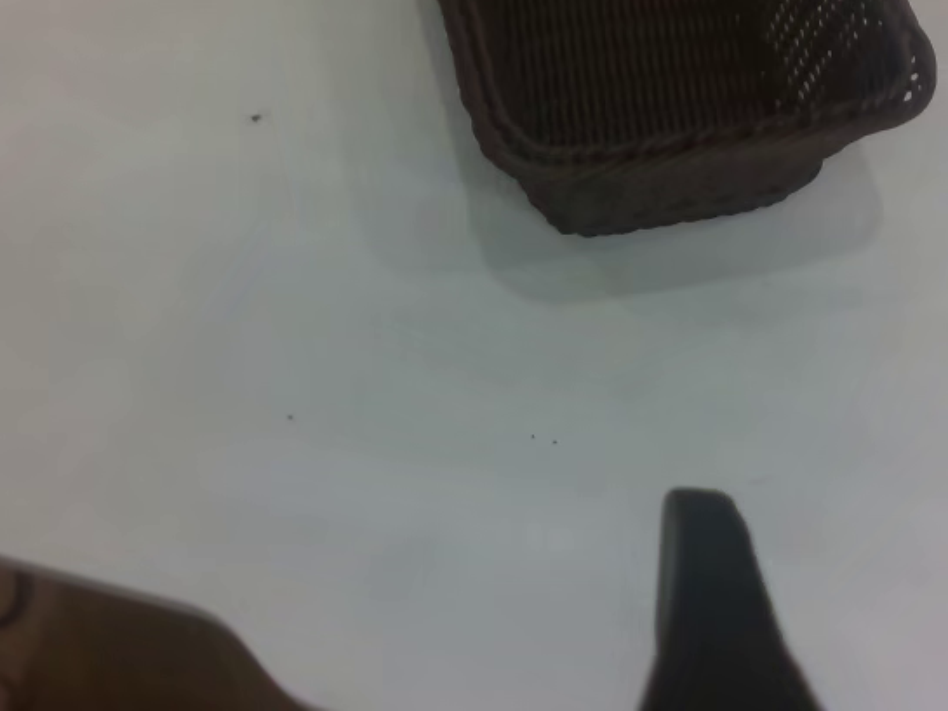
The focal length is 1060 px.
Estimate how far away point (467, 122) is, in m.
0.570
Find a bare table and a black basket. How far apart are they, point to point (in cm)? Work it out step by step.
Bare table: pixel (197, 312), depth ≈ 50.8 cm
Black basket: pixel (670, 49), depth ≈ 56.7 cm
Offset in the image plane ≈ 27.5 cm
Depth offset = 56.7 - 50.8 = 5.9 cm
Total distance = sqrt(offset in the image plane^2 + depth offset^2) = sqrt(27.5^2 + 5.9^2) = 28.1 cm
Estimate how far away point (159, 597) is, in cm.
43.8
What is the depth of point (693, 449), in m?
0.473
